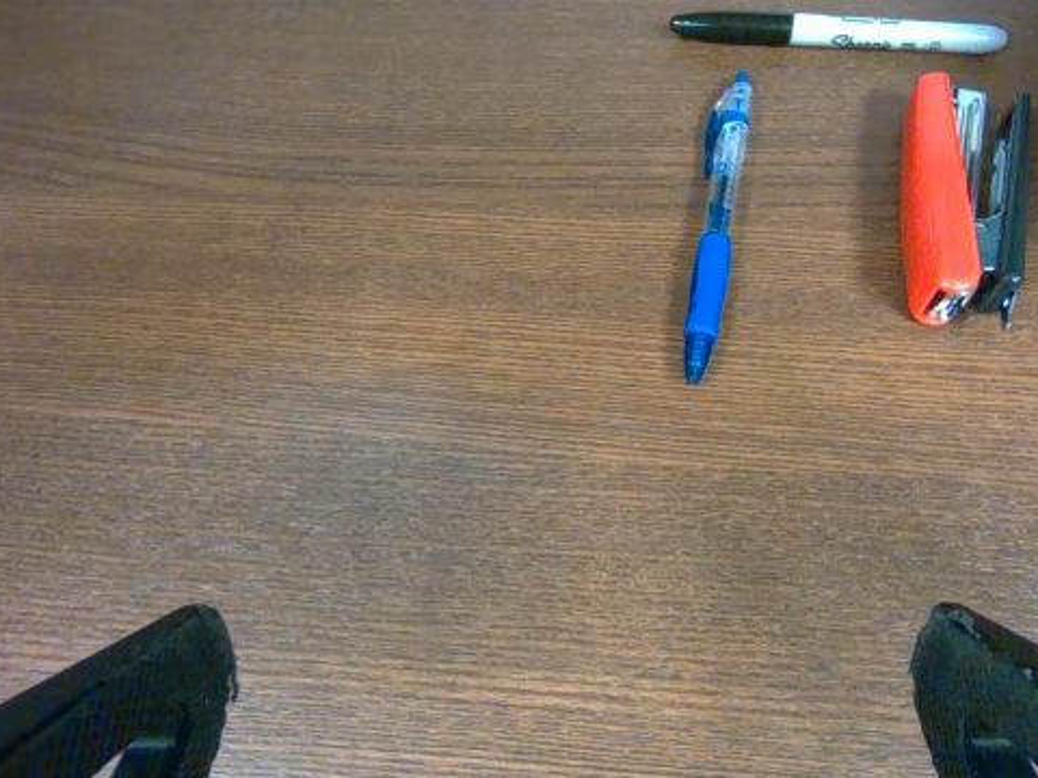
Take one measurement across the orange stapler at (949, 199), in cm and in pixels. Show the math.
Real size ≈ 4.1 cm
Opposite edges: (901, 198), (1025, 202)
Apparent size = √((1025 − 901)² + (202 − 198)²) = 124 px
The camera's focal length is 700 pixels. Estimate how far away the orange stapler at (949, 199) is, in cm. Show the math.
Depth = focal length × real size / apparent size = 700 × 4.1 / 124 = 23.1 cm
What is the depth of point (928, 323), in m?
0.230
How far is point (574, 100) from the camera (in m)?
0.292
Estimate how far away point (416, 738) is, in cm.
18.5
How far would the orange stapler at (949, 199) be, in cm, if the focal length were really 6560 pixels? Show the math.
Depth = focal length × real size / apparent size = 6560 × 4.1 / 124 = 216.9 cm
